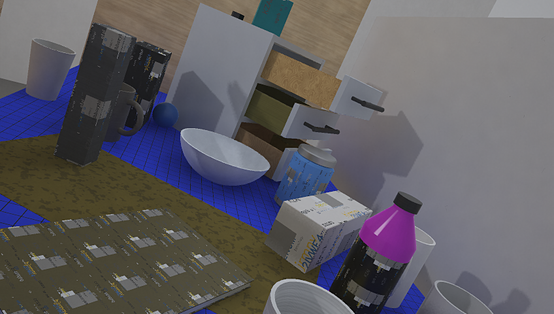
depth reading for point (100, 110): 0.54m
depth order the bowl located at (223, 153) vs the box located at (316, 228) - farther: The bowl
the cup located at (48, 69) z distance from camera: 0.72m
